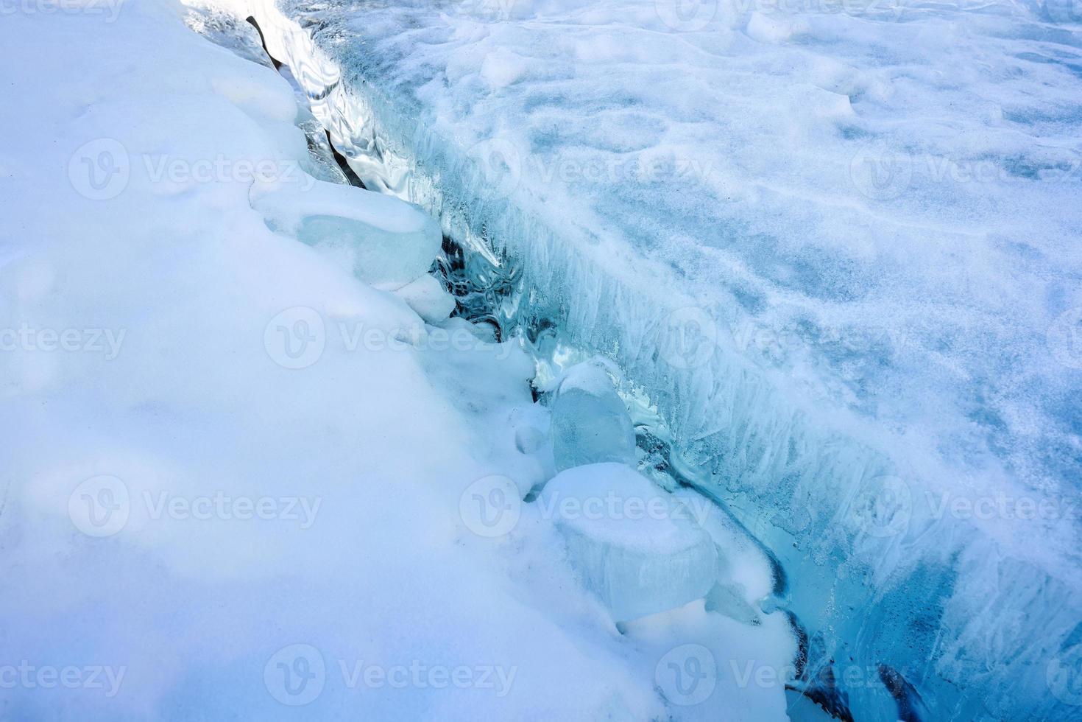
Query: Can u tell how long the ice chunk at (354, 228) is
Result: Roughly 1.6 feet.
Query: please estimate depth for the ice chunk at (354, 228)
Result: Roughly 6.4 feet.
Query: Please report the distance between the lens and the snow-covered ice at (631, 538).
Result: Roughly 4.6 feet.
